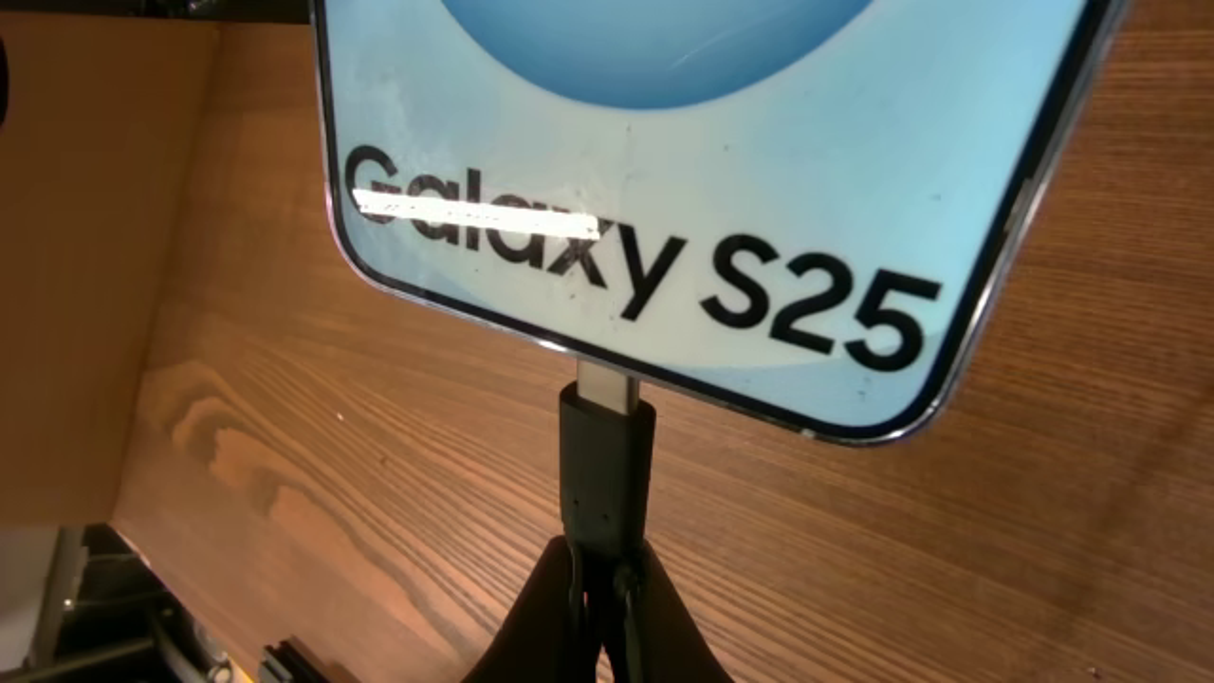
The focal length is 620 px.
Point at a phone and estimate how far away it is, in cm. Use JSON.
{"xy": [706, 188], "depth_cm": 5.4}
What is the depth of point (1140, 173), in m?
0.24
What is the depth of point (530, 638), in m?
0.06
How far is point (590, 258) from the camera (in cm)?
6.1
